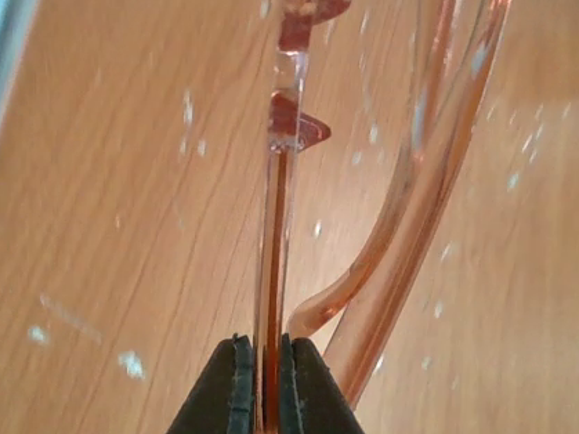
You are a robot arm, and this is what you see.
what depth is the spot at pixel (440, 54) at Answer: about 35.3 cm
Would you say the spot at pixel (232, 235) lies more than 15 cm from where the camera is? True or false? Answer: true
Is the spot at pixel (67, 302) or is the spot at pixel (437, 14) the farther one from the camera? Answer: the spot at pixel (437, 14)
